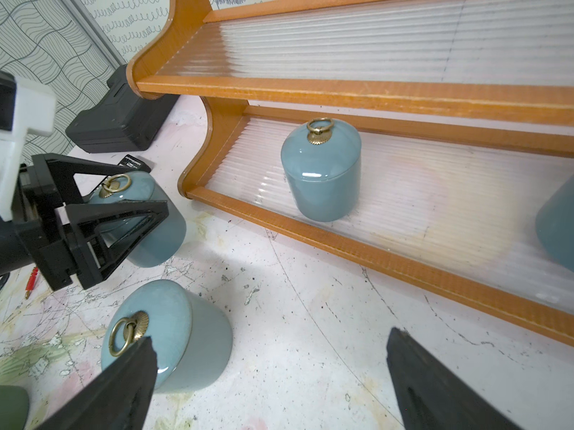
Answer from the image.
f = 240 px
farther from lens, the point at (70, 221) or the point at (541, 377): the point at (541, 377)
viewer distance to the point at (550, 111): 12 centimeters
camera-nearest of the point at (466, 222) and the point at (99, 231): the point at (99, 231)
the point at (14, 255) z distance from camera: 17 centimeters
